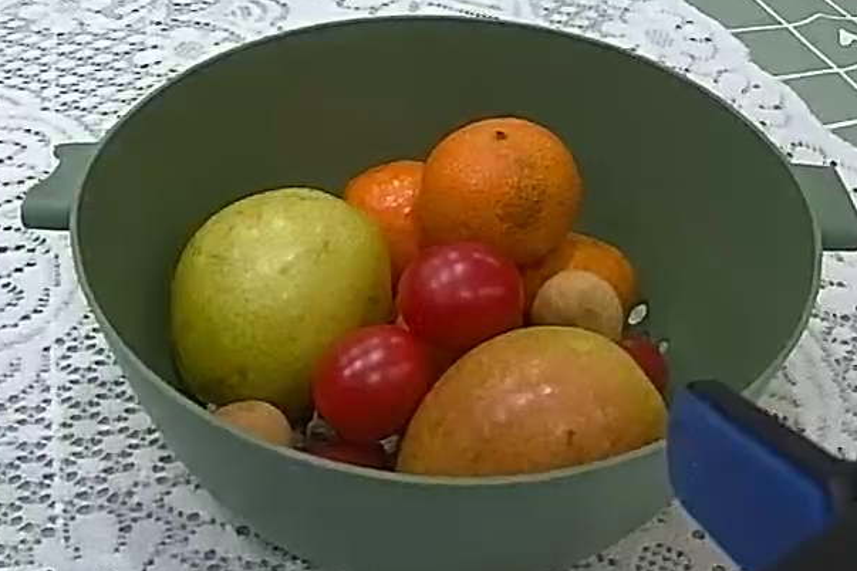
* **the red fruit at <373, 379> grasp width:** 3 cm
